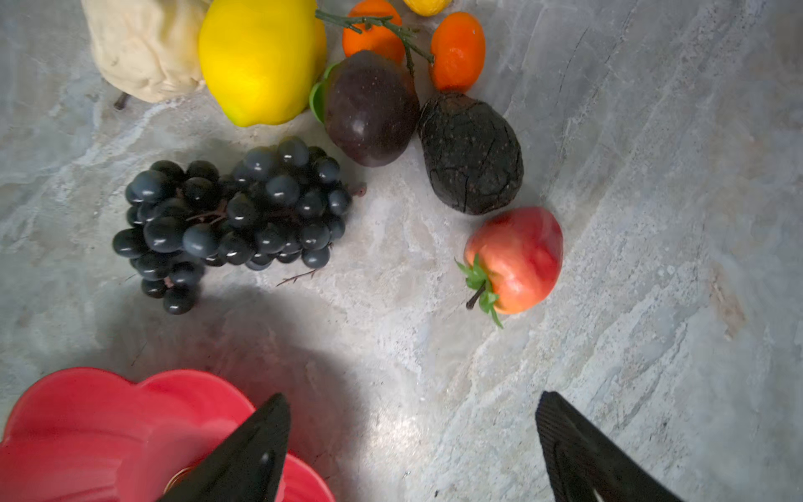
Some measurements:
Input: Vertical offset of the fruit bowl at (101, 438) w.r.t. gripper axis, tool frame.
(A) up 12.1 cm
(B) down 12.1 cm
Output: B
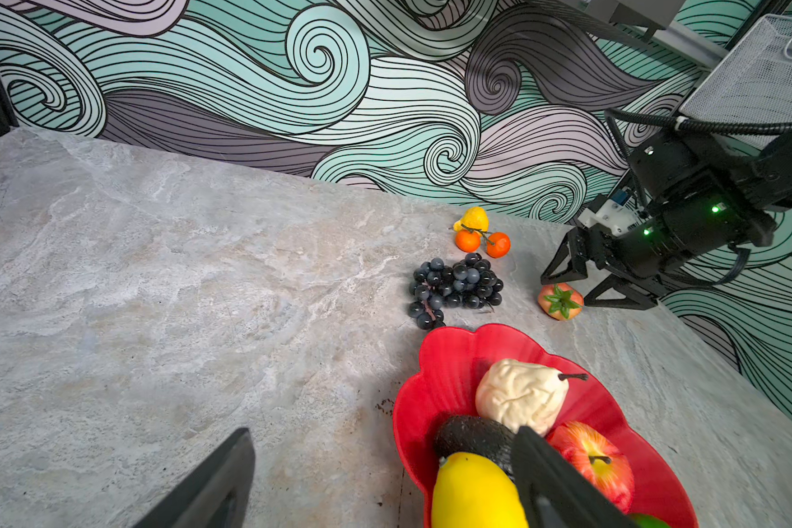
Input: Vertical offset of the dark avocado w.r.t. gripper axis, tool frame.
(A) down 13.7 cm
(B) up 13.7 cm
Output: A
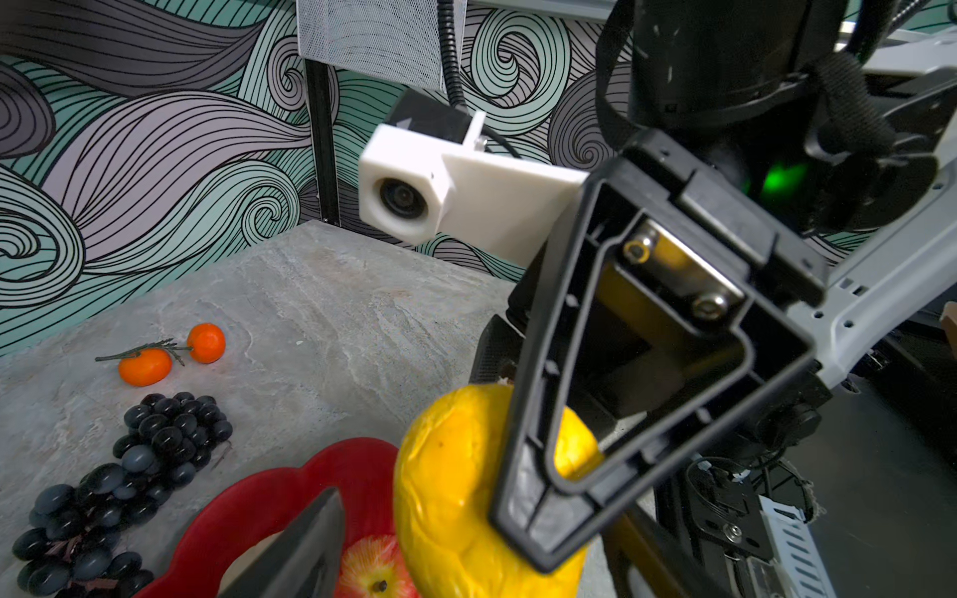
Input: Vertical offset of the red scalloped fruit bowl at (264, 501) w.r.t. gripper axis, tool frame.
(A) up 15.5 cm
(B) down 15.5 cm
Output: B
